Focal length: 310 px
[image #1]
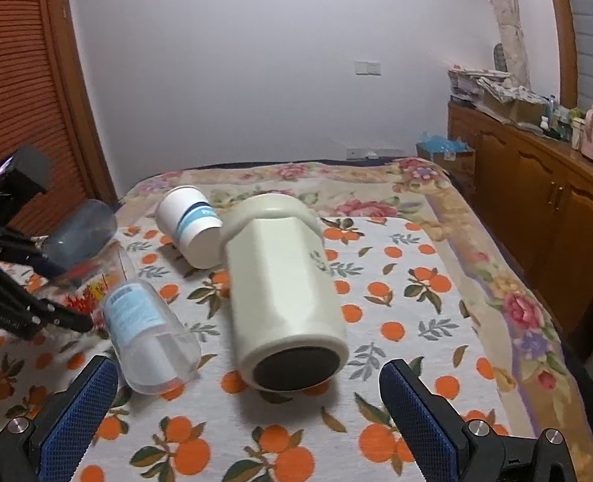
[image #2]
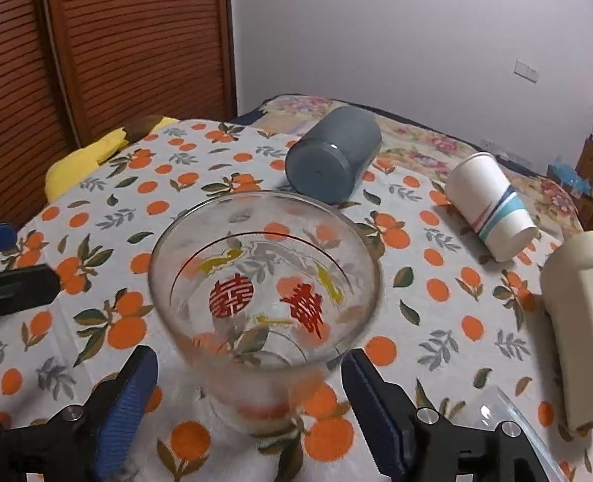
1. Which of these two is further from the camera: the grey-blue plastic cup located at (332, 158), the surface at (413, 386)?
The grey-blue plastic cup located at (332, 158).
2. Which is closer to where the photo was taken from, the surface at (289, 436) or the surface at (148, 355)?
The surface at (148, 355).
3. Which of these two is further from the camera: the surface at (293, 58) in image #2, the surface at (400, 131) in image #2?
The surface at (293, 58) in image #2.
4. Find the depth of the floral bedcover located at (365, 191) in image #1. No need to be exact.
1.1 m.
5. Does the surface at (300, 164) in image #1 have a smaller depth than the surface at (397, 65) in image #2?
Yes.
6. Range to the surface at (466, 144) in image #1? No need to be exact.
1.7 m.
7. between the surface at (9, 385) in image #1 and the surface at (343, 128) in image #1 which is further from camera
The surface at (343, 128) in image #1.
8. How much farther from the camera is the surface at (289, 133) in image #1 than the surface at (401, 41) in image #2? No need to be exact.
0.5 m.
